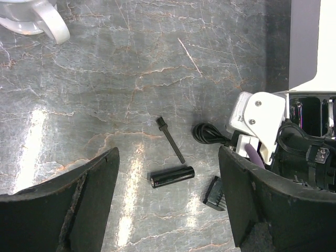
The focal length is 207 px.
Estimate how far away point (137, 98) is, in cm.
28.5
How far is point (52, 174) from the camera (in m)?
0.242
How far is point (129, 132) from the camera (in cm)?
28.2
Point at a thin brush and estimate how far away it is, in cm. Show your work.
Pixel: (170, 138)
Opposite edges: (158, 117), (181, 163)
Size in the image = sqrt((181 - 158)^2 + (163 - 117)^2) = 51 px
Actual size: about 7.8 cm
Distance = focal length * actual size / size in the image = 207 * 7.8 / 51 = 31.7 cm
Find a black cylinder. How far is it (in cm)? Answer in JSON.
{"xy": [172, 177], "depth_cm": 29.8}
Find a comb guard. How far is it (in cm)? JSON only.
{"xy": [215, 193], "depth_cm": 33.7}
